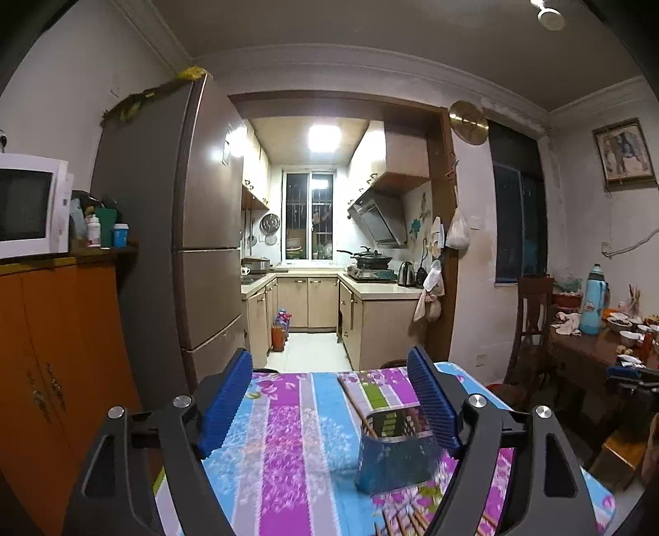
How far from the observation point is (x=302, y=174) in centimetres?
354.6

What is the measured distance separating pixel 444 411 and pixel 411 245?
7.573 feet

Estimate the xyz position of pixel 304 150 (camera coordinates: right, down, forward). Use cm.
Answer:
(-30.3, -164.7, 291.2)

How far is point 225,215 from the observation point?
104.8 cm

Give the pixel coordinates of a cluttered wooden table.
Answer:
(585, 355)

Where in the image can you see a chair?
(531, 330)

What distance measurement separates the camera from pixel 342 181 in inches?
140.50

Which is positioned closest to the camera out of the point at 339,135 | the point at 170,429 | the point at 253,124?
the point at 170,429

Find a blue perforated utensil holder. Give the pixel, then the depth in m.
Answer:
[398,450], 0.278 m

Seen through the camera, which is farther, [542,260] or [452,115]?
[542,260]

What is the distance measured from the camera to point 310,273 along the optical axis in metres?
3.189

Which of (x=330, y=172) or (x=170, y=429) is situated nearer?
(x=170, y=429)

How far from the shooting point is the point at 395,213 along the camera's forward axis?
91.62 inches

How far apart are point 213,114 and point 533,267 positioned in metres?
2.505

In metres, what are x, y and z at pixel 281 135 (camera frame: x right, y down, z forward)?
(-0.507, -1.585, 2.408)

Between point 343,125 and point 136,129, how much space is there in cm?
200.2

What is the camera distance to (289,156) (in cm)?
306.0

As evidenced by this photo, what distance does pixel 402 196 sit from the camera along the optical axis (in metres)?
2.327

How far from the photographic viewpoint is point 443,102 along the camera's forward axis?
4.420ft

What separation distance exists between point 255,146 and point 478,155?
7.008 feet

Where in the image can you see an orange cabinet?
[62, 351]
